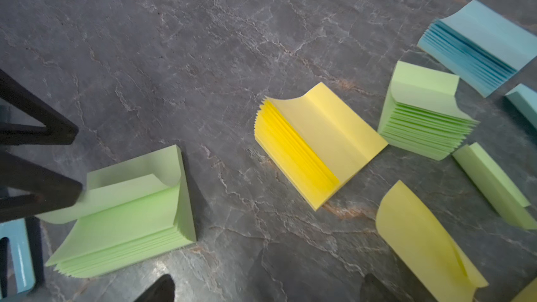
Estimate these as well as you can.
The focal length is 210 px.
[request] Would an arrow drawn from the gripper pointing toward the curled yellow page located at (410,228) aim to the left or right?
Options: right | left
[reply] right
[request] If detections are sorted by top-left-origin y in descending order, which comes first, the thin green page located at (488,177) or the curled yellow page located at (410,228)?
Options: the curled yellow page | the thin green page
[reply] the curled yellow page
